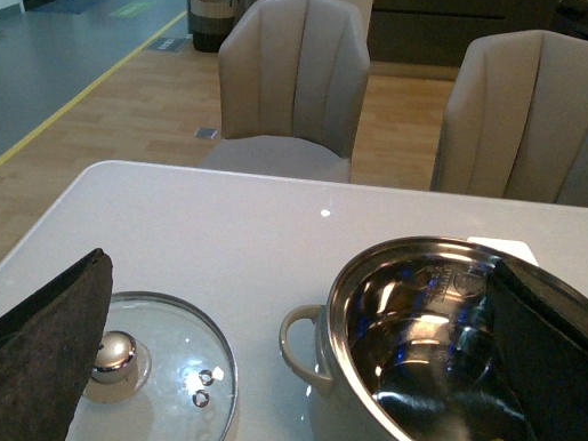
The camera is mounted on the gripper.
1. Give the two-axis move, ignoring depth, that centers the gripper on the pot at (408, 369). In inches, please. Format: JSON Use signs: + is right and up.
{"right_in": 5.3, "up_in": -11.9}
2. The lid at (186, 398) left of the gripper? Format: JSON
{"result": true}
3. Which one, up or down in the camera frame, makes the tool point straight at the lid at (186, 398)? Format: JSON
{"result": "down"}
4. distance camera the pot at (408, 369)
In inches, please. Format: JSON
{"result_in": 16.8}
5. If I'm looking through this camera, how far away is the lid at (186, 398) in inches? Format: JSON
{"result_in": 17.5}
